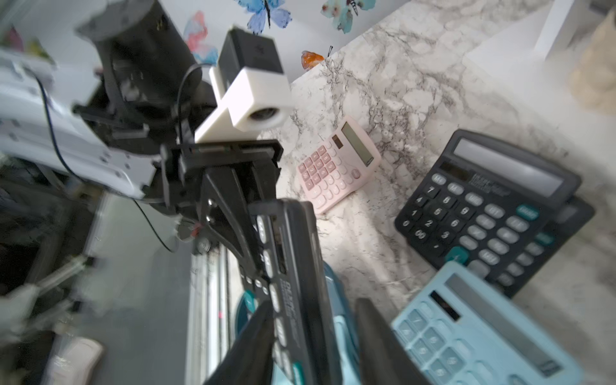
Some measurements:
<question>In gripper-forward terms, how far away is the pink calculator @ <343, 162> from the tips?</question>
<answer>29.8 cm.</answer>
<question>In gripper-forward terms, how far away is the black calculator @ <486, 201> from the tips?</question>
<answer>15.0 cm.</answer>
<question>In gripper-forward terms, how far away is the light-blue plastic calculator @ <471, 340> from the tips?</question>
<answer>7.3 cm.</answer>
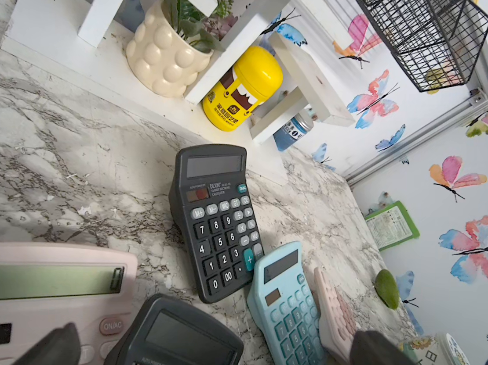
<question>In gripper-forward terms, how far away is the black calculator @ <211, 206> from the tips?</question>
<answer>20.2 cm.</answer>
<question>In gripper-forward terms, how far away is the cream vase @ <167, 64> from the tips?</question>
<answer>33.1 cm.</answer>
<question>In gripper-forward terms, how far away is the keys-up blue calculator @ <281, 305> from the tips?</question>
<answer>18.5 cm.</answer>
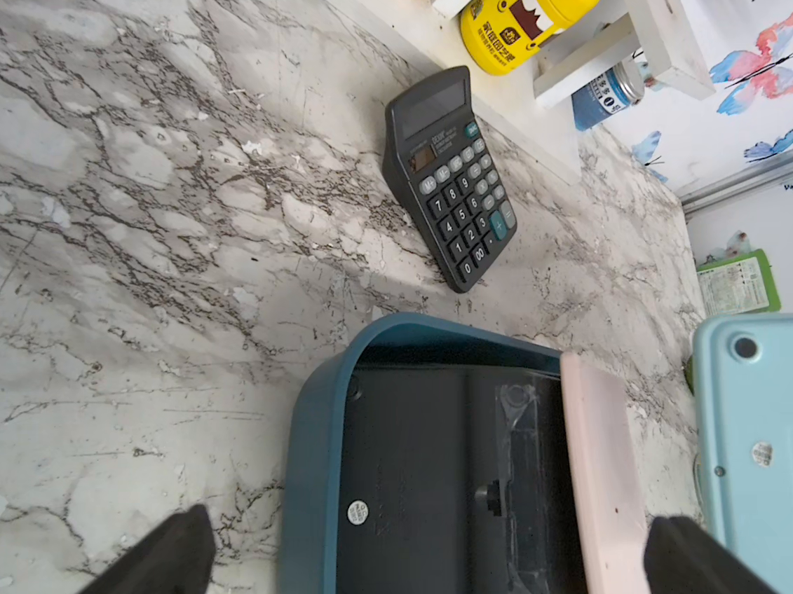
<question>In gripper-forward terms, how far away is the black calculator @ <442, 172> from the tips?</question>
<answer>28.8 cm.</answer>
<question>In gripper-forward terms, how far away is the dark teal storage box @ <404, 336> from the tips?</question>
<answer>14.4 cm.</answer>
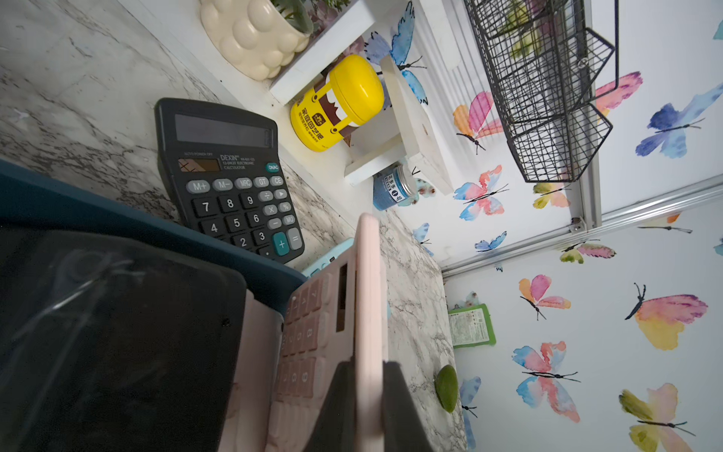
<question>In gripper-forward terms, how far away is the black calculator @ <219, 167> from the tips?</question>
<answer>16.1 cm.</answer>
